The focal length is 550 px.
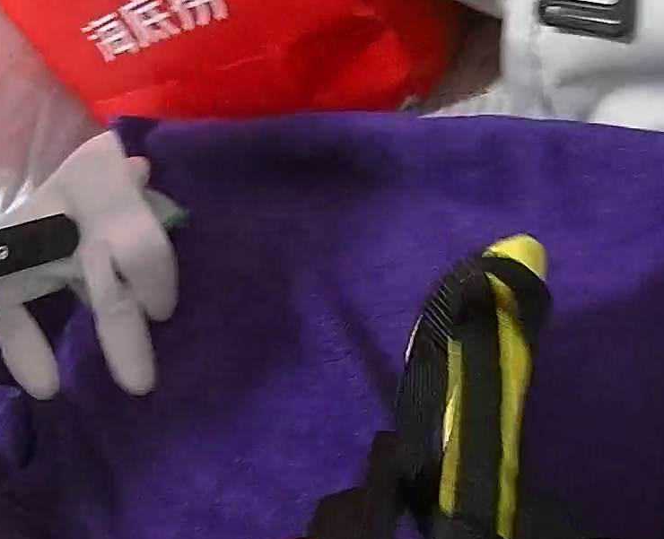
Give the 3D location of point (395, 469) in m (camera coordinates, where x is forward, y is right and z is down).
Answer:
(0.098, 0.011, 0.037)

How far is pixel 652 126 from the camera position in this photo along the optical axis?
0.490ft

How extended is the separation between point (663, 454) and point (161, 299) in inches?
7.86

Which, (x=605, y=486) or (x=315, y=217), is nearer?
(x=605, y=486)

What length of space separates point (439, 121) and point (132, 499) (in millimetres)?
183

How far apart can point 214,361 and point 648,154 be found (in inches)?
6.84

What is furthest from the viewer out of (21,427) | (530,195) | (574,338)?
(21,427)

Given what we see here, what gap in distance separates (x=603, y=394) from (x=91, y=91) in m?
0.320

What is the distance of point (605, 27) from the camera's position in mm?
136

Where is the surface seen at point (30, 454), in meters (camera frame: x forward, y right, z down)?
(0.230, -0.152, 0.084)

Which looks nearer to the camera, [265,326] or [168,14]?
[265,326]

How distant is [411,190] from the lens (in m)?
0.206

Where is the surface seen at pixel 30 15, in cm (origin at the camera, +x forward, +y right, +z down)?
(26.1, -18.2, -14.5)

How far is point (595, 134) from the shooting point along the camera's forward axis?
15.6 centimetres

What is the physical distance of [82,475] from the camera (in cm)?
21.0

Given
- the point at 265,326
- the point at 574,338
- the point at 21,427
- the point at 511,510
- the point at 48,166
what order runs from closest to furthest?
the point at 511,510, the point at 574,338, the point at 265,326, the point at 21,427, the point at 48,166

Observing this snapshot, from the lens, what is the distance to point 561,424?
0.463 ft

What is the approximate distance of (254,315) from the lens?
219 millimetres

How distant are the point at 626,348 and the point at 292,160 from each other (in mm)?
153

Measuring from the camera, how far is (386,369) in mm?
175

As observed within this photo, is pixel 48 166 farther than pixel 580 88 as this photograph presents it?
Yes

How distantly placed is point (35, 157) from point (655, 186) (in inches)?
14.46

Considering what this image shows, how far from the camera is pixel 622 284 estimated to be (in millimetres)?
152
